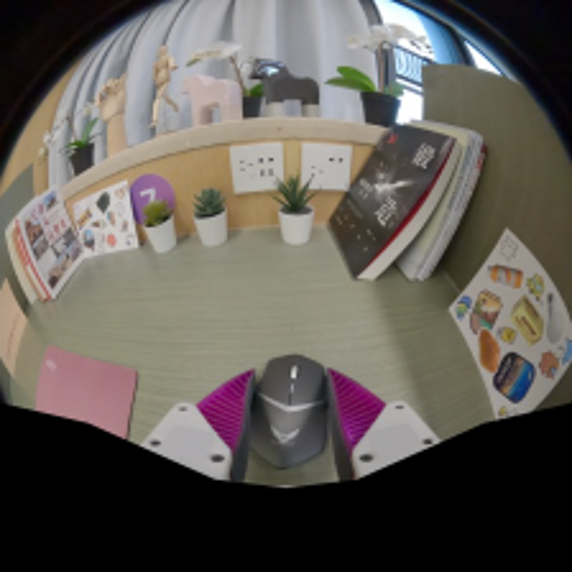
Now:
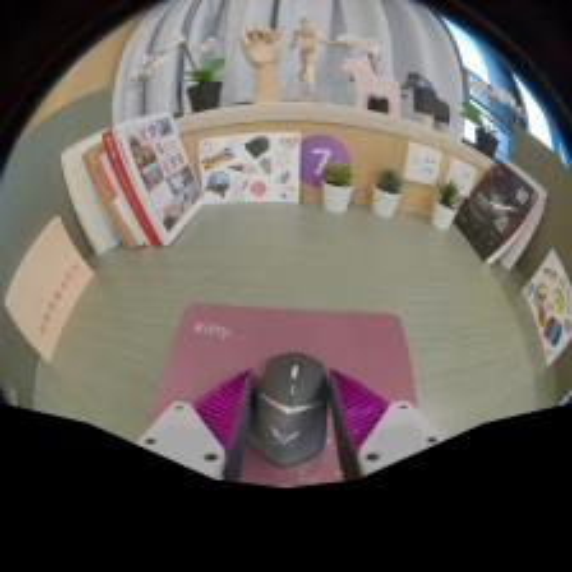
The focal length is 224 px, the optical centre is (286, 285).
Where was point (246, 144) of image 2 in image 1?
[96, 202]
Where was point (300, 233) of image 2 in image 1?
[117, 282]
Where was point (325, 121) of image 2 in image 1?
[143, 161]
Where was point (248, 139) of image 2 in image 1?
[97, 197]
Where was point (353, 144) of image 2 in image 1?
[171, 174]
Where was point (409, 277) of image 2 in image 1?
[181, 323]
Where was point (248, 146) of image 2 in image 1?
[98, 204]
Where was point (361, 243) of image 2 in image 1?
[157, 286]
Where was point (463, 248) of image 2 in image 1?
[317, 265]
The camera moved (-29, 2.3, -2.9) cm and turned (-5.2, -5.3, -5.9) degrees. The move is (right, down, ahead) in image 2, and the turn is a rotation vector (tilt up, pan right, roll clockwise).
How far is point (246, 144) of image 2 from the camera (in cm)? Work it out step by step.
Same point in image 1: (96, 202)
Lens distortion: too large to triangulate
Depth ≈ 37.4 cm
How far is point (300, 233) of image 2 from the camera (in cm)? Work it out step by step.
Same point in image 1: (117, 282)
Lens distortion: too large to triangulate
Depth ≈ 36.6 cm
